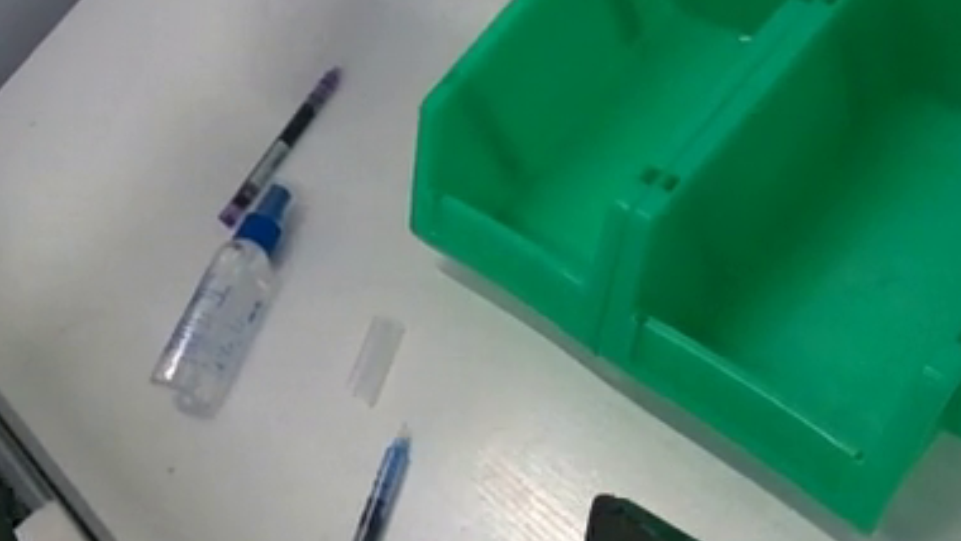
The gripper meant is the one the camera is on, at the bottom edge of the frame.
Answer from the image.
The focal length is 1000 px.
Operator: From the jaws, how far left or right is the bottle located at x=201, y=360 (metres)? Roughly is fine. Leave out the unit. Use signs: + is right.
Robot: -0.07
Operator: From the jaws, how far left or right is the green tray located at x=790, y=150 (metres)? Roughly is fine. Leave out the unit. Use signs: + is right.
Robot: 0.18
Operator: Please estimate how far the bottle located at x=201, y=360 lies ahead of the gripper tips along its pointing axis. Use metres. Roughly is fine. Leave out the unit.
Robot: 0.26
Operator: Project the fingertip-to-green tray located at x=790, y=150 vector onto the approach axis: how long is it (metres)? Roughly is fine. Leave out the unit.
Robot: 0.23
